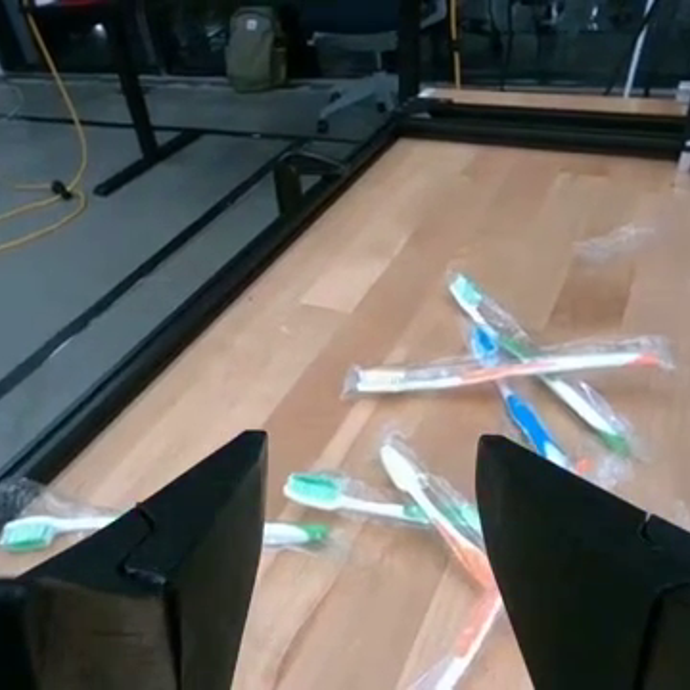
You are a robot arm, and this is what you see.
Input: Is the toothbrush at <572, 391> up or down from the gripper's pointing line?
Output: down
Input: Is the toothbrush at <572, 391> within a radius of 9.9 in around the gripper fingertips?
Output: nope
